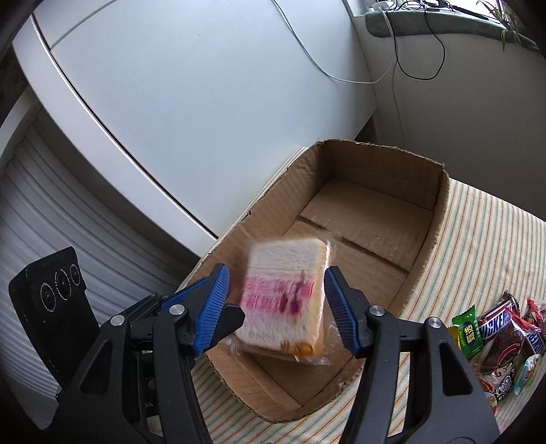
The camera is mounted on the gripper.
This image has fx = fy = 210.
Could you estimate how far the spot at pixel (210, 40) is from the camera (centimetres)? 20.5
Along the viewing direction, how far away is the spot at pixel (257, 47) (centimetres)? 25.4
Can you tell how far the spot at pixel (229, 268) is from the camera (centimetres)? 22.9
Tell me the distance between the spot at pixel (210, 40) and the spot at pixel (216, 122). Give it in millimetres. 127
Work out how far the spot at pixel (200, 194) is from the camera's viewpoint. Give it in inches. 11.3
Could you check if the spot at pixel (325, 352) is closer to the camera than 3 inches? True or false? false
